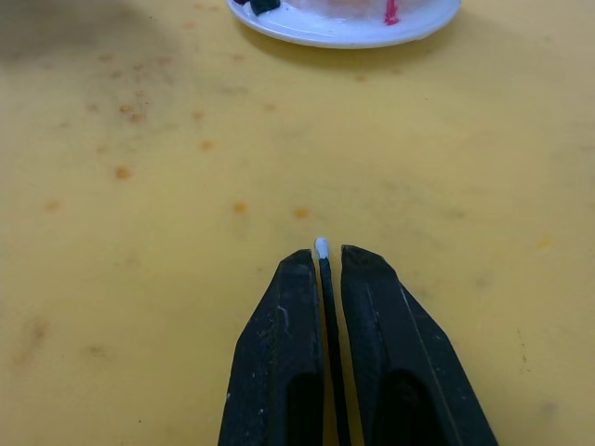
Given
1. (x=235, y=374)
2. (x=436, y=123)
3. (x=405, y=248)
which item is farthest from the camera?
(x=436, y=123)

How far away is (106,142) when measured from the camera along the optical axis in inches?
5.90

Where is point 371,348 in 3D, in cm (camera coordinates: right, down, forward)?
(1.3, 2.3, 6.6)

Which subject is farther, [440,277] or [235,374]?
[440,277]

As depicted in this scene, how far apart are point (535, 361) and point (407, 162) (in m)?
0.077

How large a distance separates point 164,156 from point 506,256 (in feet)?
0.424

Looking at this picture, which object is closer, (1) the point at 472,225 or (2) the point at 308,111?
(1) the point at 472,225

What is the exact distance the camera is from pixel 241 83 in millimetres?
172

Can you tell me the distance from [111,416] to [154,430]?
0.041 feet

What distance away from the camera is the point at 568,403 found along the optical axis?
8.9 cm

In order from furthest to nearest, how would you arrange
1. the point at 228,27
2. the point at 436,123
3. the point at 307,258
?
the point at 228,27
the point at 436,123
the point at 307,258

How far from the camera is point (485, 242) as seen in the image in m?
0.116

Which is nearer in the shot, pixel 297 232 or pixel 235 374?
pixel 235 374

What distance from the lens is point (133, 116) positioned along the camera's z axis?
6.27 inches

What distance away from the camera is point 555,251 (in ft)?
0.374

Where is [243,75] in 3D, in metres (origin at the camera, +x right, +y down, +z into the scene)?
(-0.027, -0.071, 0.176)

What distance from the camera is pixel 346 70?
17.7 cm

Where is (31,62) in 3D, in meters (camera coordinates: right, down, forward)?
(-0.140, -0.083, 0.187)

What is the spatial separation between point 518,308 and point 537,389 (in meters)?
0.022

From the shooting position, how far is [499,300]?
10.5 centimetres

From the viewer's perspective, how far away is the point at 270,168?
5.46 inches

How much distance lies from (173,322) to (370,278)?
0.060 meters
